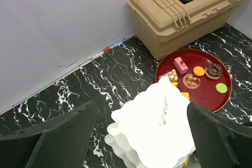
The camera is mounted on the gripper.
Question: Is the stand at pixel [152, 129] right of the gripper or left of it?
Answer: right

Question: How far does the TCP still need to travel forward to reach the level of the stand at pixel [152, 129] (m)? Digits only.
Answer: 0.040

